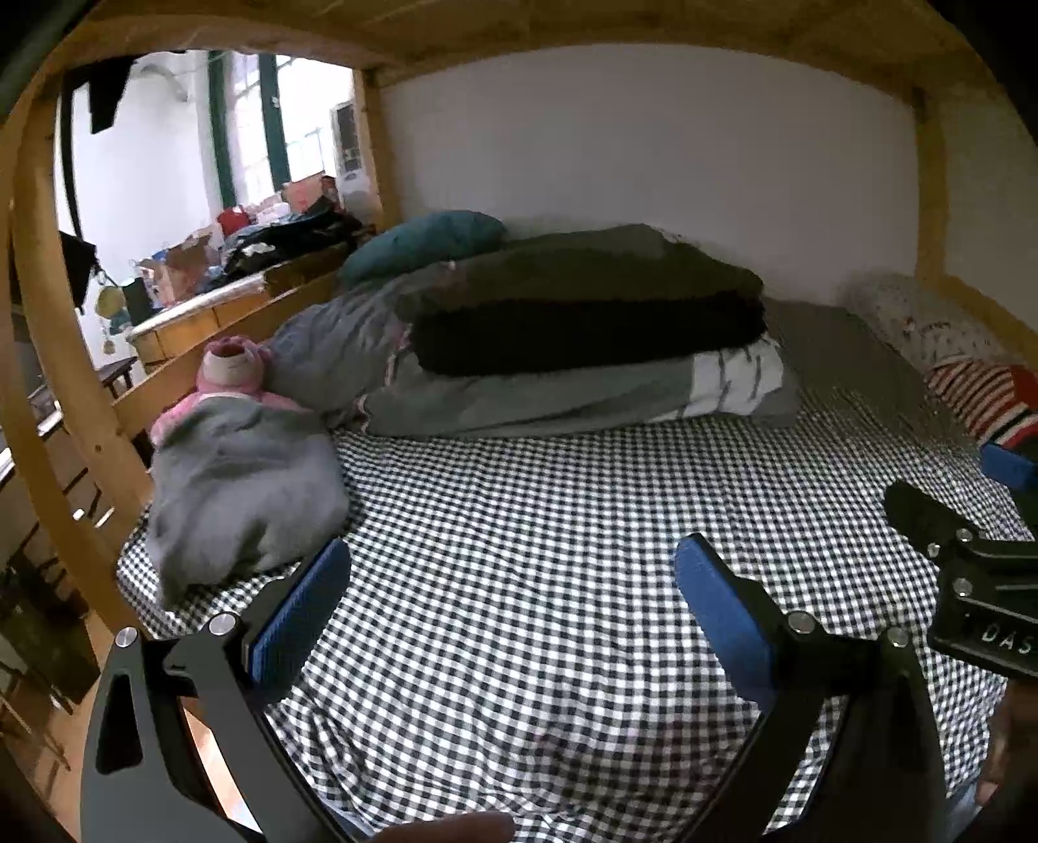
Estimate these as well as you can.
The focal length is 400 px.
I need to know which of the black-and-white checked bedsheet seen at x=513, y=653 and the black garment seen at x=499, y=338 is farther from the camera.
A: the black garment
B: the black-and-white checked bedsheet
A: the black garment
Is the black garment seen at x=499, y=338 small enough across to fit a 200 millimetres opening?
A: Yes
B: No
A: Yes
